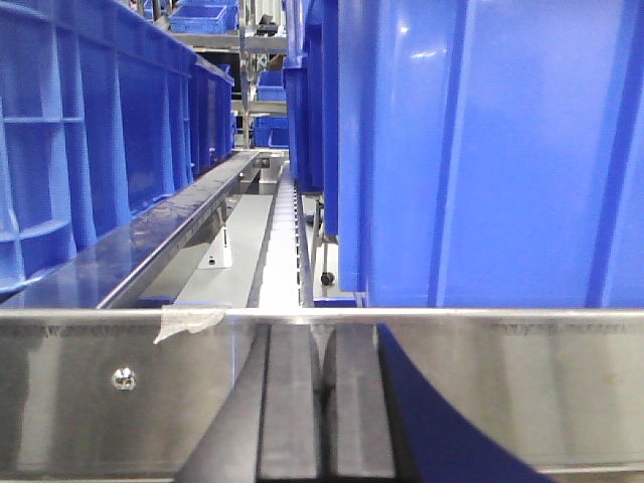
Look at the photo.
When you look at this picture and think about how far things are from the camera, which would you say is nearer, the spot at pixel <57, 224> or the spot at pixel <569, 61>? Return JSON.
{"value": "spot at pixel <569, 61>"}
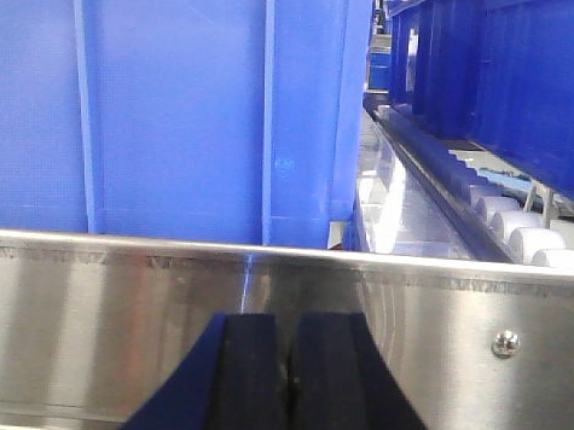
When you look at this picture and think about how far things are from the camera, which would you say is nearer, the spot at pixel <192, 326> or the spot at pixel <203, 416>? Return JSON.
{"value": "spot at pixel <203, 416>"}
